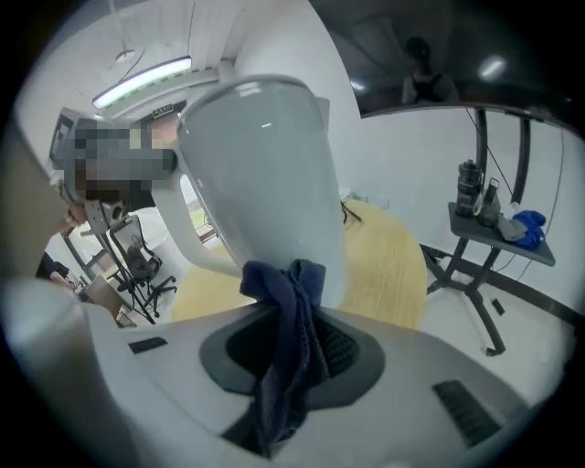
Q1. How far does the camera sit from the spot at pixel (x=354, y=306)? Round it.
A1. 16 centimeters

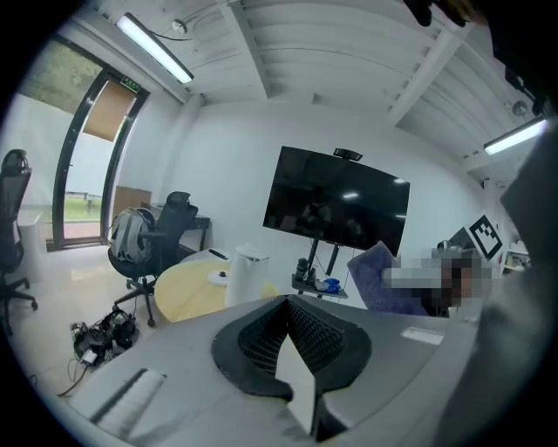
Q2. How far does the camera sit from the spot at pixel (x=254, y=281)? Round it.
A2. 44 centimeters

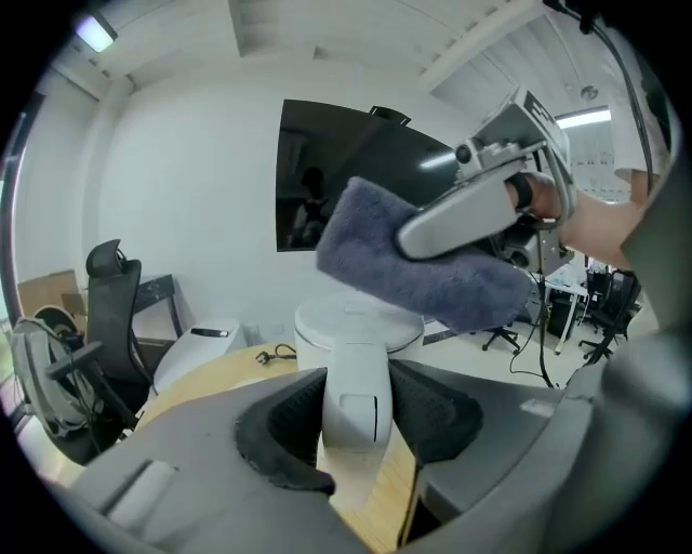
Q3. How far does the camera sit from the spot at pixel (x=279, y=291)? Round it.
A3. 108 centimeters

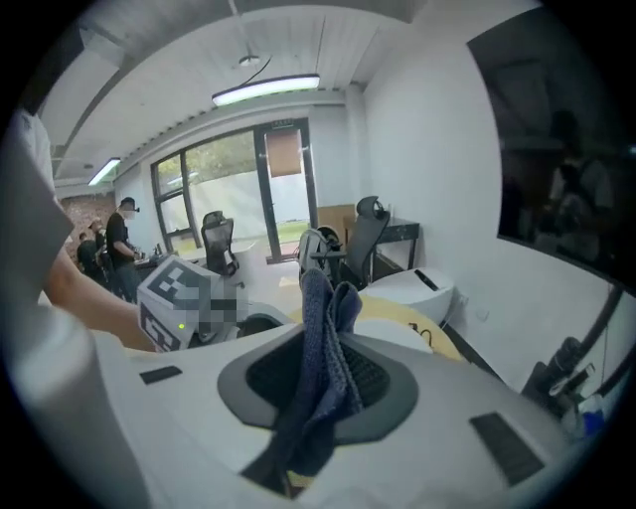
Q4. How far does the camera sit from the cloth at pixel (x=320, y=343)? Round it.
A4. 9 centimeters

